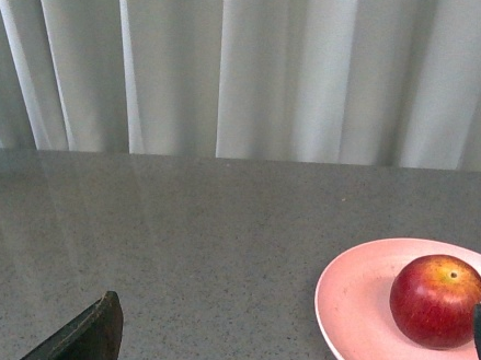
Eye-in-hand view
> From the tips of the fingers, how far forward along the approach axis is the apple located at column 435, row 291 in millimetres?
202 mm
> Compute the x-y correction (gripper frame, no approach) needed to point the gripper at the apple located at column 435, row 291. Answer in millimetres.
Right: 141 mm / down: 161 mm
